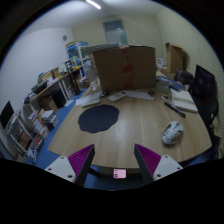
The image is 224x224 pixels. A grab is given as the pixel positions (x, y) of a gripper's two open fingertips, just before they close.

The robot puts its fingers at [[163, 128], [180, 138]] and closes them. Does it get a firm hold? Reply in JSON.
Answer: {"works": true}

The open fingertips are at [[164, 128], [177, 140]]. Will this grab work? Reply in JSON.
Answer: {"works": true}

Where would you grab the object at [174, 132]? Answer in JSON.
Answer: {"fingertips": [[163, 128], [179, 139]]}

